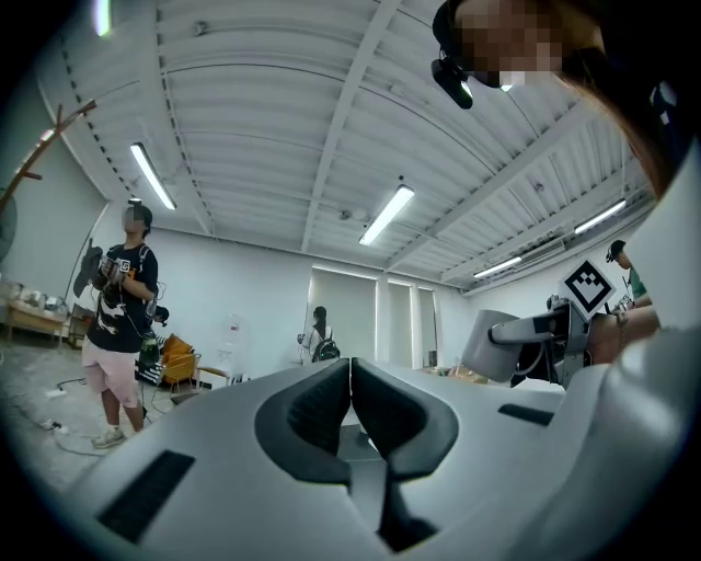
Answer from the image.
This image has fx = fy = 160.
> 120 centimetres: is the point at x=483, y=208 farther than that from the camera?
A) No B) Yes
B)
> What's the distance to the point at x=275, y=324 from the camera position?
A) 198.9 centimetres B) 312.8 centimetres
B)
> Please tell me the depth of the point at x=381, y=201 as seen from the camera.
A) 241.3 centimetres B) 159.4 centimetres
A)
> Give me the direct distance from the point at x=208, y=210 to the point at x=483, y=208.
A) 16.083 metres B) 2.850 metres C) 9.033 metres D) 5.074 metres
D)
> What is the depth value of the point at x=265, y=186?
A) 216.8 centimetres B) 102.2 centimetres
A)
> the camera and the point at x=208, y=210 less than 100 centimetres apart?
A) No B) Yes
A)
